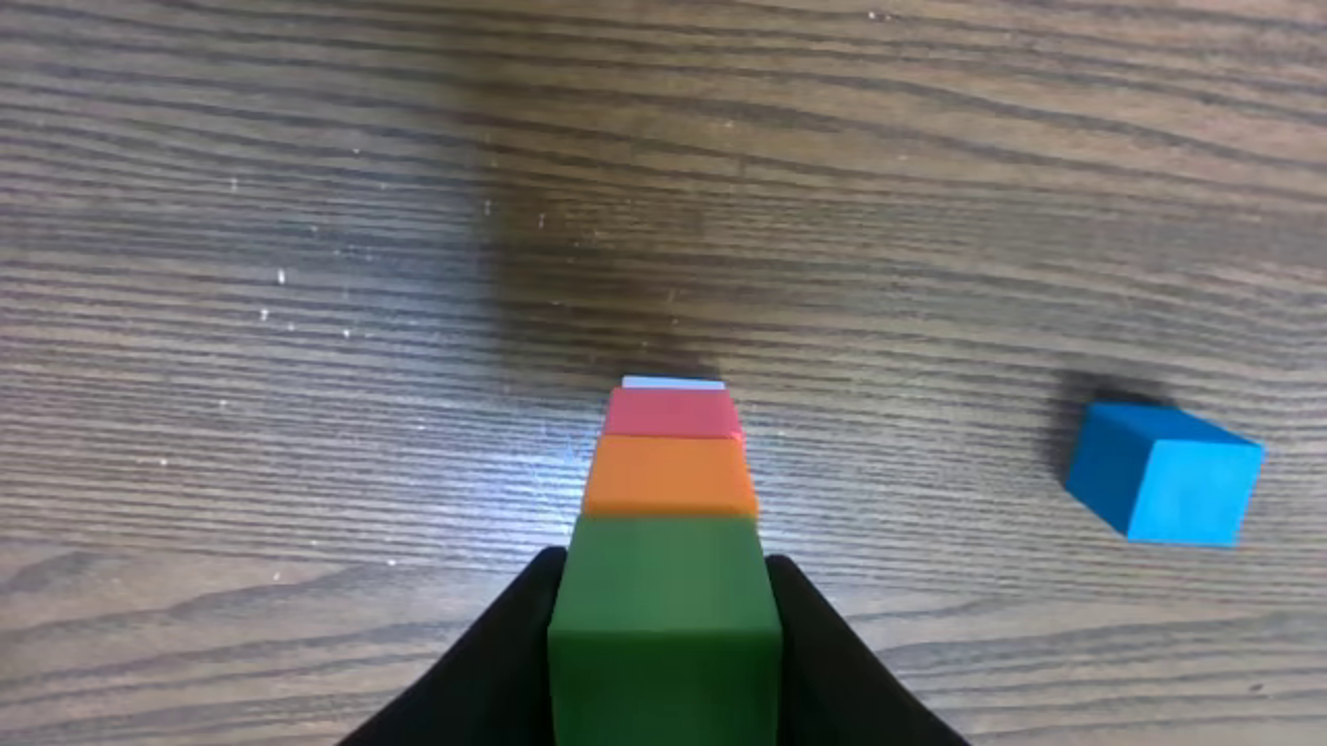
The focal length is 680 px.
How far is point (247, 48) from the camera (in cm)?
15.1
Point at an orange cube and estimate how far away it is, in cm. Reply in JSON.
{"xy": [672, 477], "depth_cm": 10.5}
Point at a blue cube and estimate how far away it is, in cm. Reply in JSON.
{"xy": [1166, 471], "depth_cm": 15.4}
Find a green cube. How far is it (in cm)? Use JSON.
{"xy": [664, 647], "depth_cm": 7.3}
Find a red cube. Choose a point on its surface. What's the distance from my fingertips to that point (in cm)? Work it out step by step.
Where the fingertips would meet: at (662, 588), depth ≈ 9.9 cm
Red cube: at (672, 411), depth ≈ 13.1 cm
Ahead = object depth − fingertip depth = 13.1 − 9.9 = 3.2 cm
Right of the fingertips ≈ 0.2 cm
Down from the fingertips ≈ -2.5 cm
Total distance = √(ahead² + right² + down²) = √(3.2² + 0.2² + (-2.5)²) = 4.1 cm
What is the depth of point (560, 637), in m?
0.073
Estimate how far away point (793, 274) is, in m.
0.166
